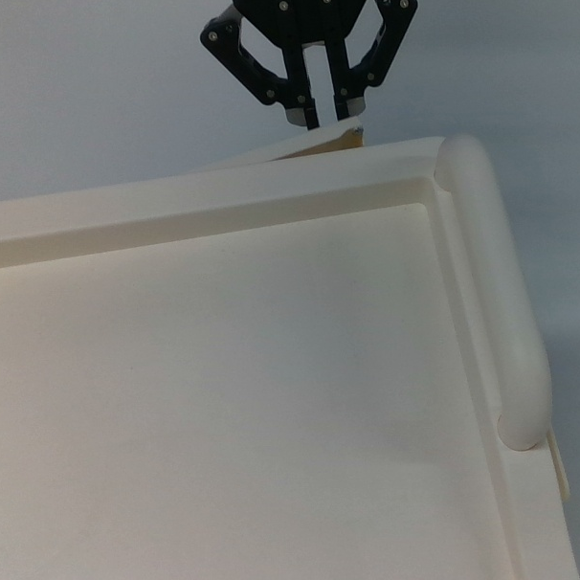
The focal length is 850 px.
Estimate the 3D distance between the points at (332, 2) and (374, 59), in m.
0.044
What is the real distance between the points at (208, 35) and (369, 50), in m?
0.099
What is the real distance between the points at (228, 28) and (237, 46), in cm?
1.2
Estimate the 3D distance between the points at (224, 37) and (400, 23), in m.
0.104
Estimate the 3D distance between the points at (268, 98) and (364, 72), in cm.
6.0
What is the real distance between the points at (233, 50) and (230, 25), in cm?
1.5
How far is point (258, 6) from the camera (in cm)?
49.7
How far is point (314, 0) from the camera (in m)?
0.497
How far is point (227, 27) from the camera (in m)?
0.507
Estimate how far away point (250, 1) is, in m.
0.496
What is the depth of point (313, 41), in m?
0.508
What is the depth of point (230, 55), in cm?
50.6
